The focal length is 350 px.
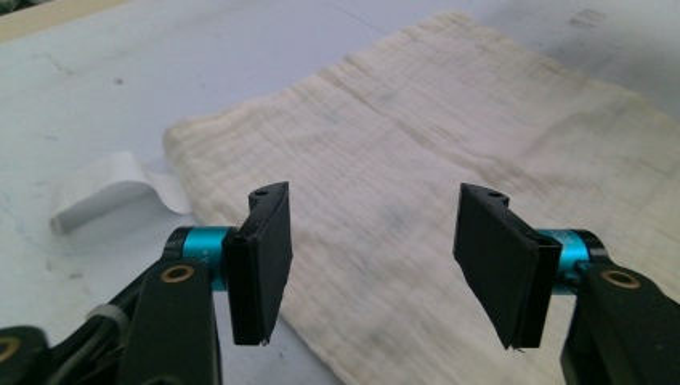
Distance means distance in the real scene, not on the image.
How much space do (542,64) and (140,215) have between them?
0.32 m

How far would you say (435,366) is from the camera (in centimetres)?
15.5

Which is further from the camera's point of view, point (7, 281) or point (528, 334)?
point (7, 281)

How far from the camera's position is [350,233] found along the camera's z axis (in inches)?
7.45

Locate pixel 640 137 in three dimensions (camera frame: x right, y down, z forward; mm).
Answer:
(218, -40, 251)

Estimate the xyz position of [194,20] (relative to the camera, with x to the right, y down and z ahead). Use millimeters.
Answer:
(-123, -146, 293)

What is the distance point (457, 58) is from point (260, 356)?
0.27 metres

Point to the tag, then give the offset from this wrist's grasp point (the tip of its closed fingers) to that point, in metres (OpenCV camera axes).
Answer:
(103, 196), offset (-0.141, -0.005, 0.078)

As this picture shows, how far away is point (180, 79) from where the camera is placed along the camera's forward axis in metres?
0.25

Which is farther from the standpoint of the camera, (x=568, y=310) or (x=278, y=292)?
(x=568, y=310)

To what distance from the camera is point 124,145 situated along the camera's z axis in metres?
0.21

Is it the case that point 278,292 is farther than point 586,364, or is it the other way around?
point 278,292

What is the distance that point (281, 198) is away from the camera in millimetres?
96

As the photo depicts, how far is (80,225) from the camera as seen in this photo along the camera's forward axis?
180mm

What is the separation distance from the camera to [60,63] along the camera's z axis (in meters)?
0.25

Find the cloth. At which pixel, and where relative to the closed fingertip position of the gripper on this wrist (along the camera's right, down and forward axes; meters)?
(449, 135), offset (0.065, -0.046, 0.124)

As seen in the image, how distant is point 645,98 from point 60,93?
43.7 cm

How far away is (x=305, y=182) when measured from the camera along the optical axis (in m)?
0.21
